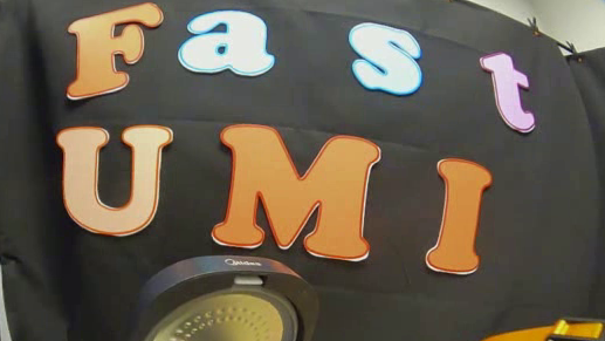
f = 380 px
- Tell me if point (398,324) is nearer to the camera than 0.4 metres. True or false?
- False
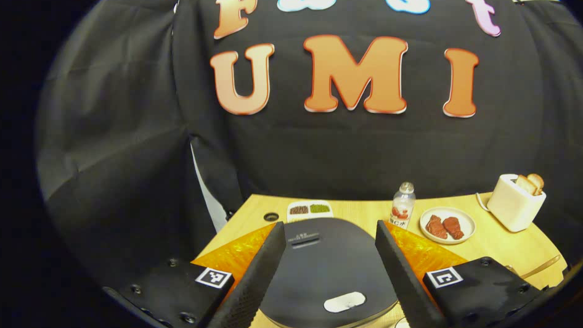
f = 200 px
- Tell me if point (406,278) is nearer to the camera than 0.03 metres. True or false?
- False
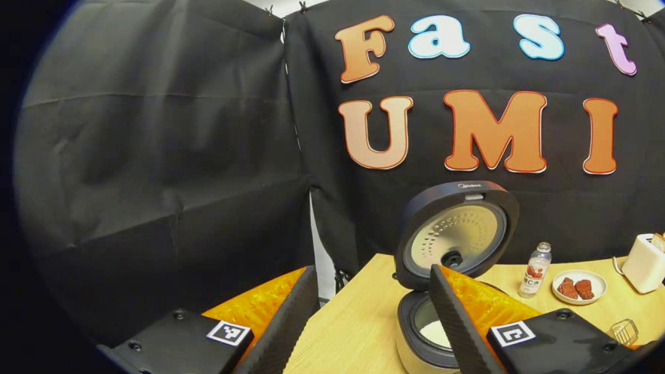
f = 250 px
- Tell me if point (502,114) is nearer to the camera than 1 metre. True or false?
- True
